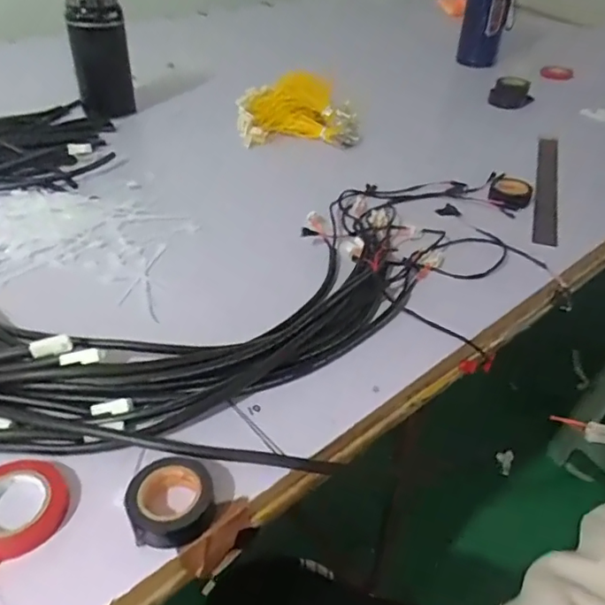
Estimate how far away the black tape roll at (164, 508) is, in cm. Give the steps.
Edge pixels: (123, 502), (215, 502)
Actual size ≈ 5.5 cm
Size in pixels = 215 - 123 = 92 px
Focal length ≈ 540 px
Distance = focal length × actual size / size in pixels = 540 × 5.5 / 92 = 32.3 cm
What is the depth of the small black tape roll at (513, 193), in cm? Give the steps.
Edge pixels: (489, 187), (531, 199)
Actual size ≈ 5.1 cm
Size in pixels = √((531 - 489)² + (199 - 187)²) = 44 px
Distance = focal length × actual size / size in pixels = 540 × 5.1 / 44 = 62.6 cm
